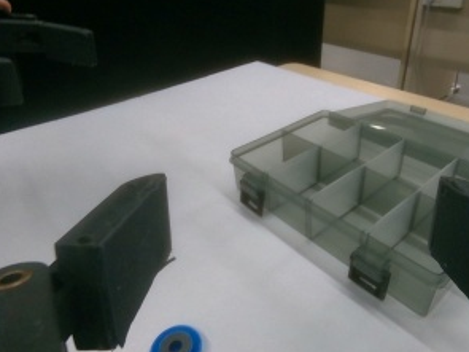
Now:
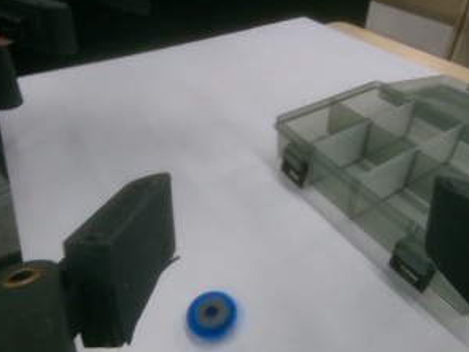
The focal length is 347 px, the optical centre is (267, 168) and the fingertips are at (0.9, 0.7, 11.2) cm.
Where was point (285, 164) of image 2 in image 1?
[243, 195]
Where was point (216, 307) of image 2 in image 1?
[179, 341]
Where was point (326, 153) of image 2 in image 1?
[281, 180]
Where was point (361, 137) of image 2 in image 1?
[313, 162]
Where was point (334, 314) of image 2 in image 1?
[299, 332]
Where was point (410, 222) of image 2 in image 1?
[361, 232]
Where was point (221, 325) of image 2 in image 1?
out of view
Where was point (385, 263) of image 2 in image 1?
[345, 276]
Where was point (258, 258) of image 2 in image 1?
[222, 288]
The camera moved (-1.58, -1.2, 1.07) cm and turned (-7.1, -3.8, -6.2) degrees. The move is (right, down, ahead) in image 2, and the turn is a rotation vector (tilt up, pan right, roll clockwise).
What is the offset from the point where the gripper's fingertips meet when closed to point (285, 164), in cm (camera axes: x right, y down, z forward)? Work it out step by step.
Same point in image 1: (243, 195)
Lens distortion: small
With the camera's turn undone = (243, 195) rotated by (7.1, 3.8, 6.2) degrees = (266, 150)
Parallax in x = 266 - 285 = -19 px
Pixels from centre = 266 - 267 = -1 px
Depth = (focal length * move right - pixels from centre * move ahead) / parallax = (347 * (-1.58) - (-1) * 1.07) / (-19) = (-548.26 - (-1.07)) / (-19) = -547.19 / (-19) = 28.8 cm
Right of the camera = (x - centre x) * depth / focal length = (285 - 267) * 28.8 / 347 = 1.5 cm
Down from the camera = (y - centre y) * depth / focal length = (164 - 168) * 28.8 / 347 = -0.3 cm
From the fingertips = (right, down, depth) - fingertips = (1.5, -0.3, 28.8) - (0.9, 0.7, 11.2) = (0.6, -1.0, 17.6) cm
Between the fingers? no
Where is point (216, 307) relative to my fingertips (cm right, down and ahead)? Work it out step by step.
Same point in image 1: (179, 341)
Lens distortion: small
With the camera's turn undone = (179, 341) rotated by (7.1, 3.8, 6.2) degrees = (192, 280)
Parallax in y = 280 - 307 = -27 px
Pixels from centre = 280 - 168 = 112 px
Depth = (focal length * move down - pixels from centre * move ahead) / parallax = (347 * (-1.2) - 112 * 1.07) / (-27) = (-416.4 - 119.84) / (-27) = -536.24 / (-27) = 19.9 cm
Right of the camera = (x - centre x) * depth / focal length = (216 - 267) * 19.9 / 347 = -2.9 cm
Down from the camera = (y - centre y) * depth / focal length = (307 - 168) * 19.9 / 347 = 8.0 cm
From the fingertips = (right, down, depth) - fingertips = (-2.9, 8.0, 19.9) - (0.9, 0.7, 11.2) = (-3.8, 7.3, 8.7) cm
Between the fingers? no
